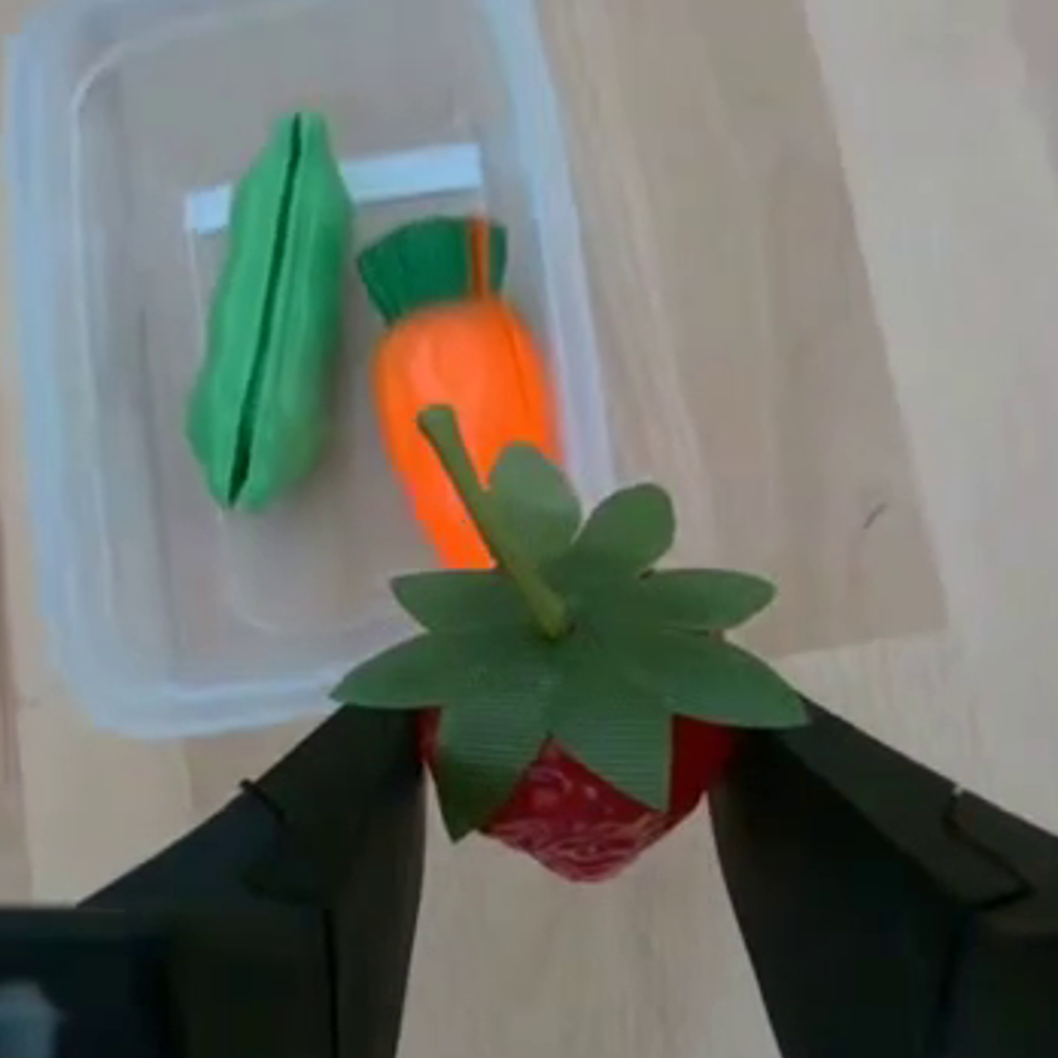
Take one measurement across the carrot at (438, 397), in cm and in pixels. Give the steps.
Real span ≈ 3.7 cm
Endpoints: (381, 412), (543, 372)
Apparent span = √((543 - 381)² + (412 - 372)²) = 167 px
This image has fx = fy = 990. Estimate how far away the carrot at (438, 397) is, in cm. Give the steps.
Distance from the camera = focal length × real span / apparent span = 990 × 3.7 / 167 = 21.9 cm
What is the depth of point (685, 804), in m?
0.091
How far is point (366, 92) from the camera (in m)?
0.268
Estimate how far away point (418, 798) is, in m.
0.088
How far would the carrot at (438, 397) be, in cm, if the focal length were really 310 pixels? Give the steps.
Distance from the camera = focal length × real span / apparent span = 310 × 3.7 / 167 = 6.9 cm
